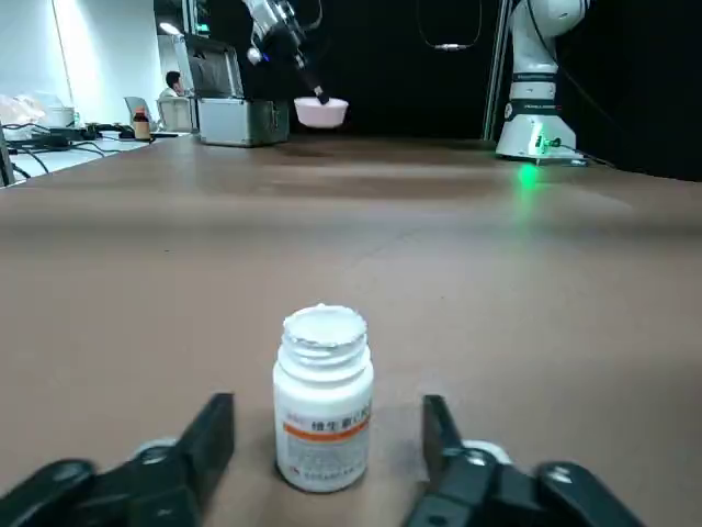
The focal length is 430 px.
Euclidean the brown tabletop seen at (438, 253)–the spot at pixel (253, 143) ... 916 millimeters
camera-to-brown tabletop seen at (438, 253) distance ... 380 millimeters
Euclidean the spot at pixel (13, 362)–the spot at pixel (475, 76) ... 1810 millimeters
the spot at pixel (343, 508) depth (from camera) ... 139 millimeters
